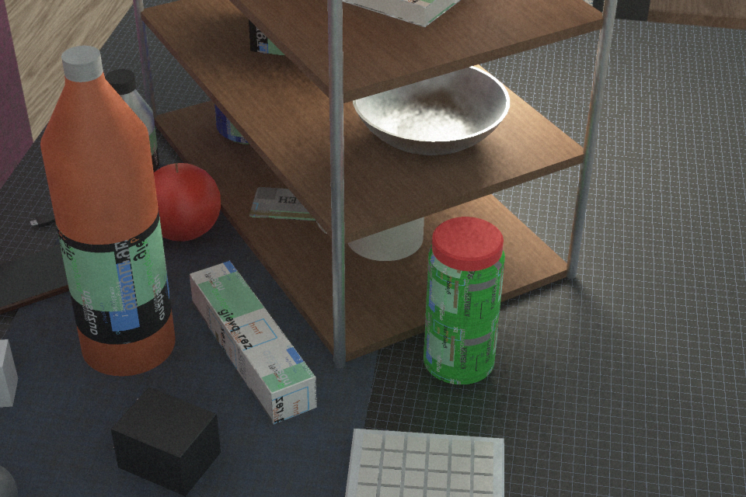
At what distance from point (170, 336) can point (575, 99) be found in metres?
0.640

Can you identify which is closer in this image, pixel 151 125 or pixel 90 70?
pixel 90 70

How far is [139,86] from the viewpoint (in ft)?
4.910

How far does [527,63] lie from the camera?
61.03 inches

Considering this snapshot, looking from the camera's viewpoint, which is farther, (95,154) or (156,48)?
(156,48)

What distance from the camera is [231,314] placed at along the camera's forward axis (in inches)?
43.25

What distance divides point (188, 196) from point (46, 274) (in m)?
0.163

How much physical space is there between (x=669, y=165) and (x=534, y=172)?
33.9 centimetres

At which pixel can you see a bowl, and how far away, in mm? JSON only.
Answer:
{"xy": [437, 112], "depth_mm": 1160}

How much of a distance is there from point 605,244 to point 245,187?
0.397 m

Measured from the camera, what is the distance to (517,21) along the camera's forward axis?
1.019m

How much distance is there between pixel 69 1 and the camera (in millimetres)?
3687

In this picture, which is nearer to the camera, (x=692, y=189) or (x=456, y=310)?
(x=456, y=310)

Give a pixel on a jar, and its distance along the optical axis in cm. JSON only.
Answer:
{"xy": [463, 300], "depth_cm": 101.5}

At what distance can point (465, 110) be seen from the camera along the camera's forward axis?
1154 mm

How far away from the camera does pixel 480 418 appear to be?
1055 millimetres

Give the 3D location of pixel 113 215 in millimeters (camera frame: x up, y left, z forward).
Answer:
(27, 215, 979)

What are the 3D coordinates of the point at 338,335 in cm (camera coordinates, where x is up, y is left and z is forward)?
(-7.9, 3.1, 107.5)

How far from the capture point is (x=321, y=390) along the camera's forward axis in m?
1.079
